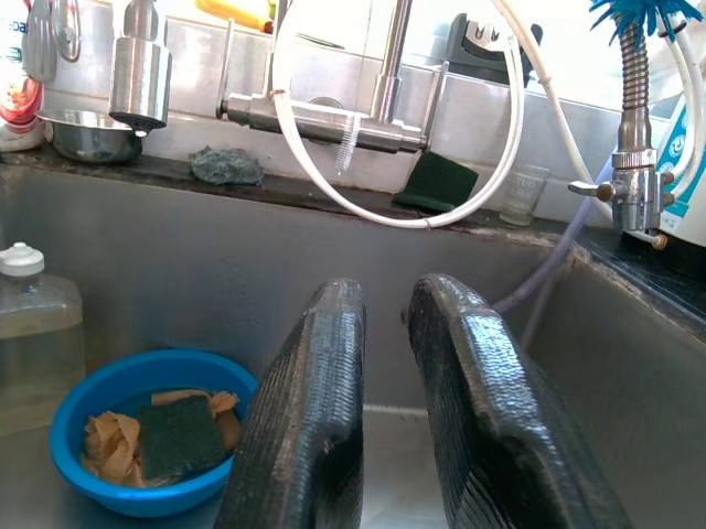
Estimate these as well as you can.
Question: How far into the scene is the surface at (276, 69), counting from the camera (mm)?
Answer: Approx. 352 millimetres

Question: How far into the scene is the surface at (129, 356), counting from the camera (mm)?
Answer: Approx. 415 millimetres

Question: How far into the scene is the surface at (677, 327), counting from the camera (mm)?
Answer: Approx. 302 millimetres

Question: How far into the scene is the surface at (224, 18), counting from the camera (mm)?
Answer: Approx. 400 millimetres

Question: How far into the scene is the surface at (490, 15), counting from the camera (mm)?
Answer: Approx. 442 millimetres

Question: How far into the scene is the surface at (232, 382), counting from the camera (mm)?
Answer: Approx. 432 millimetres

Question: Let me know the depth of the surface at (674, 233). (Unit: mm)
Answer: Approx. 387 millimetres

